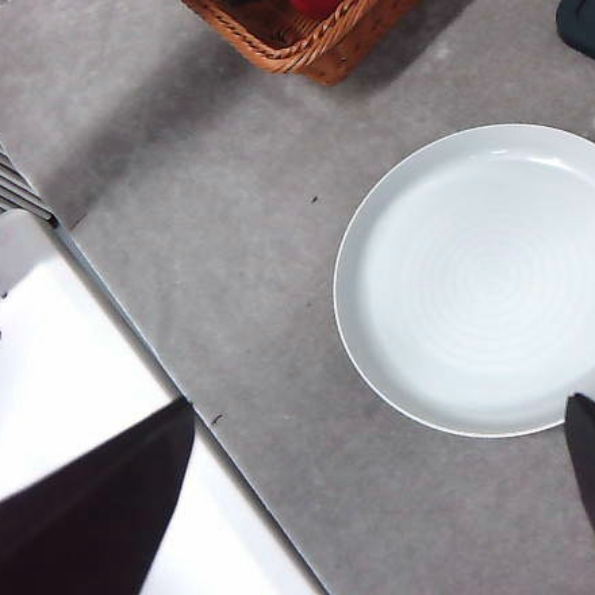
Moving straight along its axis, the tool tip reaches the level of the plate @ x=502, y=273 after 22.1 cm.
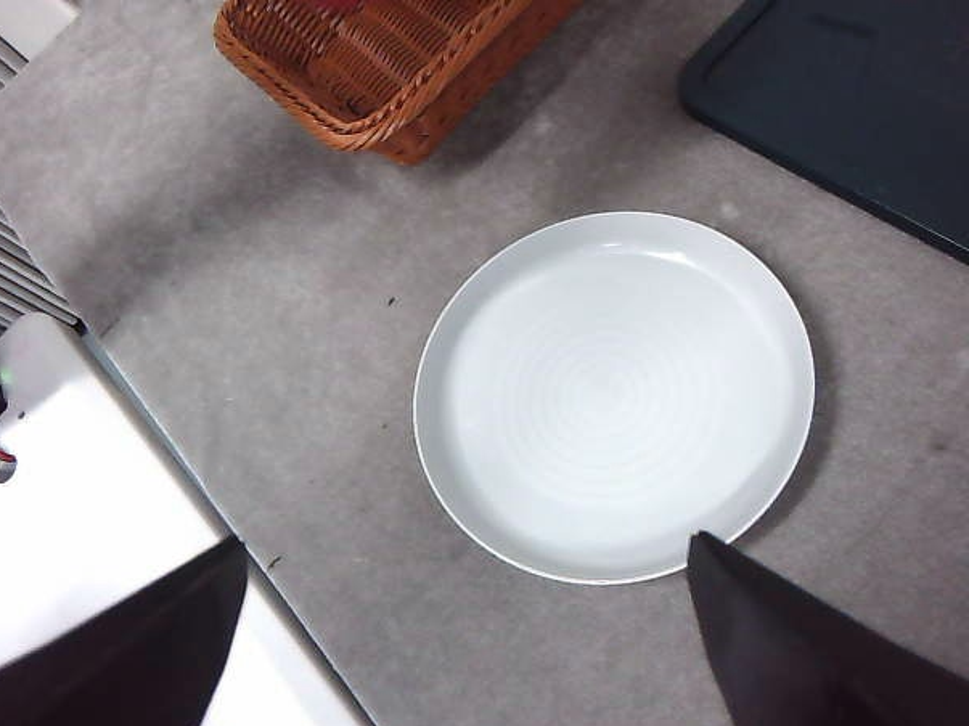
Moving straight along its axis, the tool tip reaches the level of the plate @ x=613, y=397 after 21.8 cm.
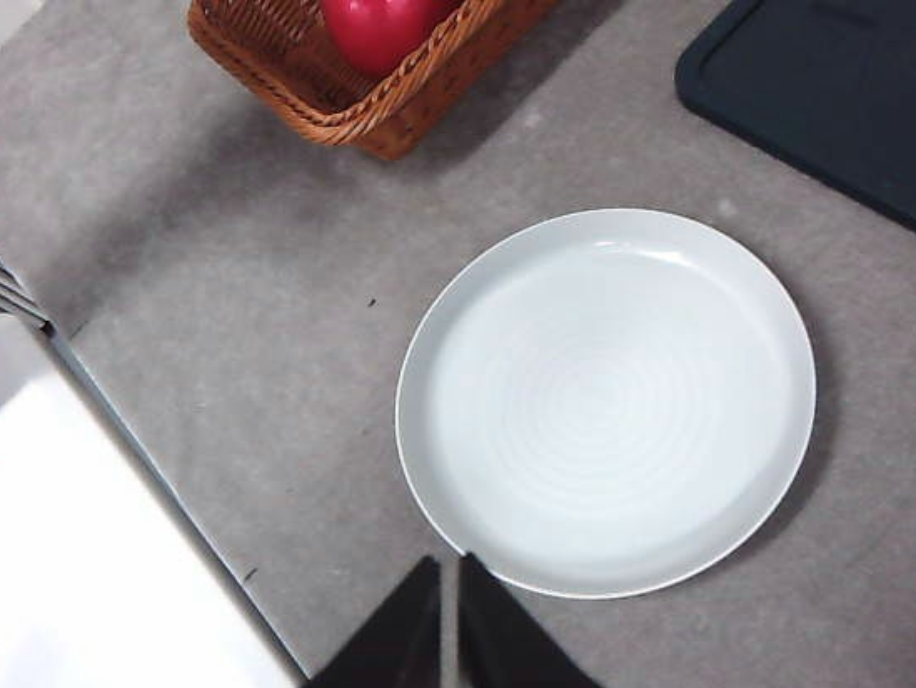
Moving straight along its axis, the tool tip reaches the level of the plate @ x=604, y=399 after 22.0 cm.
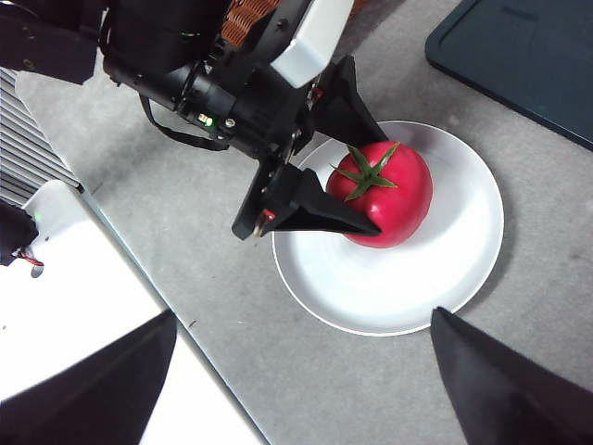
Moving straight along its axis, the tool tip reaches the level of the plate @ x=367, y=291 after 18.8 cm.
